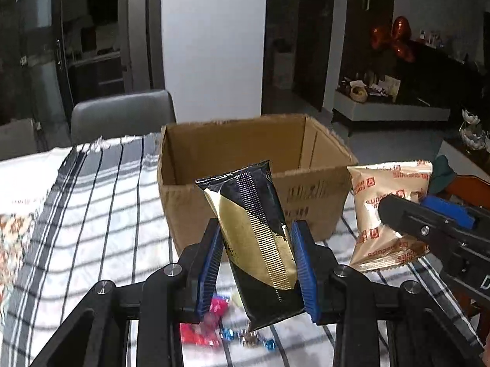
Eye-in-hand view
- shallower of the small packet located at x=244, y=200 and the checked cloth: The small packet
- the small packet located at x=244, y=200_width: 0.03 metres
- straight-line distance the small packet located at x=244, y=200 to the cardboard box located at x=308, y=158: 0.30 metres
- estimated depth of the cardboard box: 0.40 metres
